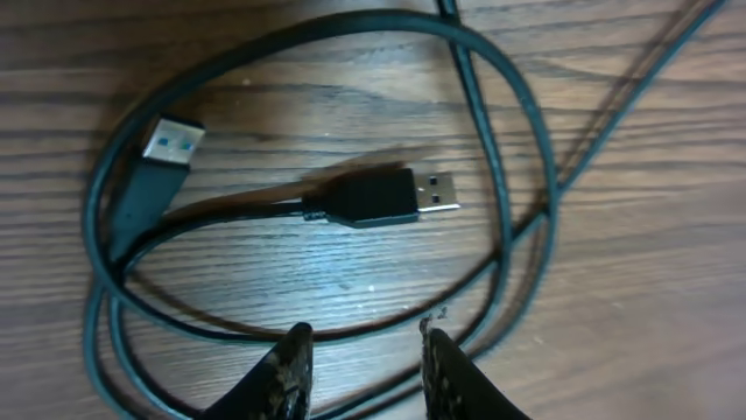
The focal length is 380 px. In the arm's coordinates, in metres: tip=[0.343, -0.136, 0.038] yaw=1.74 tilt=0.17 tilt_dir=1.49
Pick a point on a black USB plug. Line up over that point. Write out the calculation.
Black USB plug: at (374, 198)
Spot straight below the gripper: (350, 241)
Offset right in the picture ≈ 0.007 m
Offset up in the picture ≈ 0.022 m
Picture right, in the arm's axes = (cos(yaw), sin(yaw)) = (cos(1.74), sin(1.74)) = (-0.168, 0.986)
Picture up, in the arm's axes = (-sin(yaw), cos(yaw)) = (-0.986, -0.168)
Move = offset right * picture right + offset up * picture up = 0.007 * (-0.168, 0.986) + 0.022 * (-0.986, -0.168) = (-0.023, 0.003) m
New position = tip + move = (0.343, -0.136) + (-0.023, 0.003) = (0.320, -0.133) m
Distance to move = sqrt((-0.023)^2 + 0.003^2) = 0.023 m
Lined up to begin with (within 0.02 m)? 0.023 >= 0.02, so no
